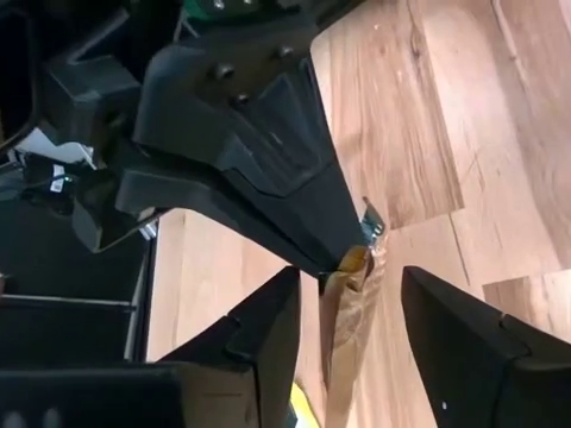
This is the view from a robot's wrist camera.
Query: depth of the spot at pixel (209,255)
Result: 34.1 centimeters
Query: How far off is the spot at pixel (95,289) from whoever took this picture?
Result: 216.1 centimeters
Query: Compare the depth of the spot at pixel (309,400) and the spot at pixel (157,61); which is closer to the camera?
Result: The spot at pixel (157,61)
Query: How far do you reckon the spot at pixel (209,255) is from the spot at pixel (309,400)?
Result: 15.8 centimeters
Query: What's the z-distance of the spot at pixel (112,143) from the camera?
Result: 12.0 centimeters
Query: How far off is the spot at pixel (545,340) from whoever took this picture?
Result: 5.9 centimeters
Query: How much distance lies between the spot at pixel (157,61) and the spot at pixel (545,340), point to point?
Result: 9.4 centimeters
